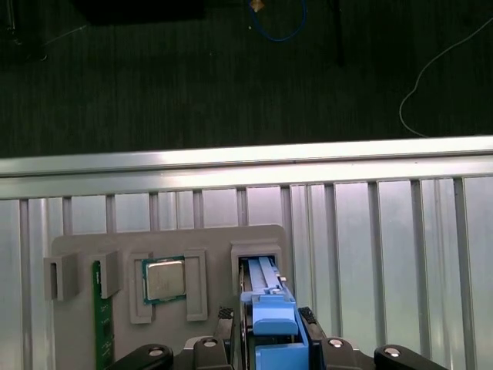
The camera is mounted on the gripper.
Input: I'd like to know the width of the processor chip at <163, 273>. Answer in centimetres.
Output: 3.4 centimetres
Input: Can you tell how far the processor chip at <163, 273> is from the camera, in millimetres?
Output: 254 millimetres
